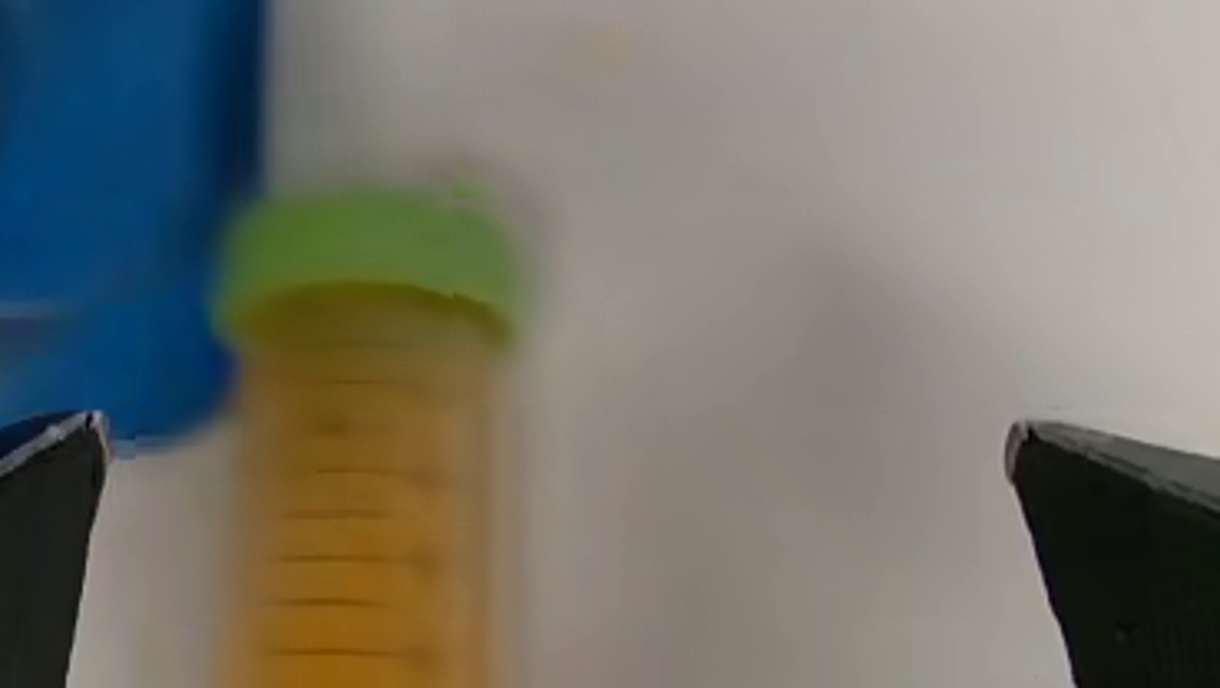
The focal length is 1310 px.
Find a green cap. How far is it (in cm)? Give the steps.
Location: (391, 239)
Edges: (223, 262), (517, 262)
Size in the image = 517 − 223 = 294 px
Actual size ≈ 3.3 cm
Depth = focal length × actual size / size in the image = 1310 × 3.3 / 294 = 14.7 cm
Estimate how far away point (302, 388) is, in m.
0.142
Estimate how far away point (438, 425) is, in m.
0.141
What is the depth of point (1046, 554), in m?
0.096
